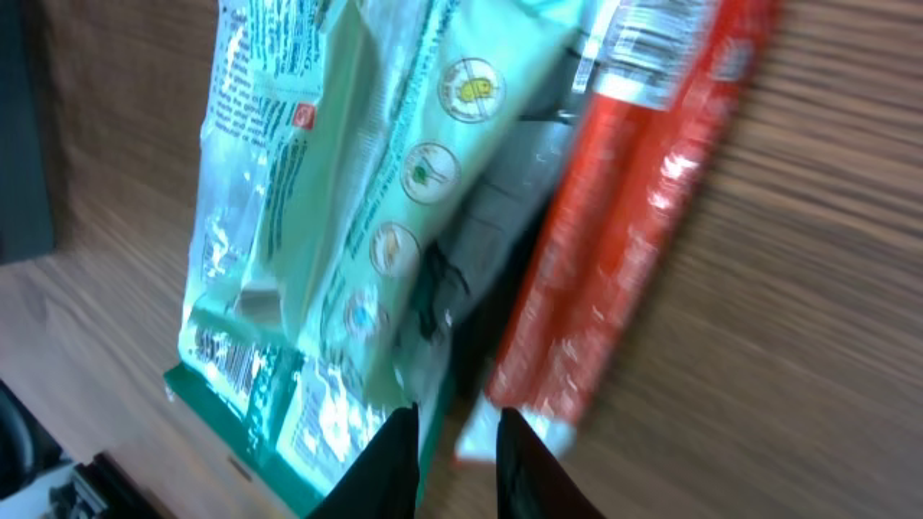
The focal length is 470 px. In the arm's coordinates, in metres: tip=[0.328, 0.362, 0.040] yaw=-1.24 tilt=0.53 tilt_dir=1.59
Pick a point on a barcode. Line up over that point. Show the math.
Barcode: pixel (658, 26)
Where the gripper would land: (517, 363)
Gap right in the image ~ 0.027 m
Gap up in the image ~ 0.078 m
Image right, in the arm's axes = (cos(yaw), sin(yaw)) = (cos(-1.24), sin(-1.24)) = (0.325, -0.946)
Image up, in the arm's axes = (-sin(yaw), cos(yaw)) = (0.946, 0.325)
Move = gap right * image right + gap up * image up = 0.027 * (0.325, -0.946) + 0.078 * (0.946, 0.325) = (0.083, 0.000) m
New position = tip + move = (0.328, 0.362) + (0.083, 0.000) = (0.411, 0.362) m
Length of the move = sqrt(0.083**2 + 0.000**2) = 0.083 m
Lined up already (within 0.02 m)? 0.083 >= 0.02, so no
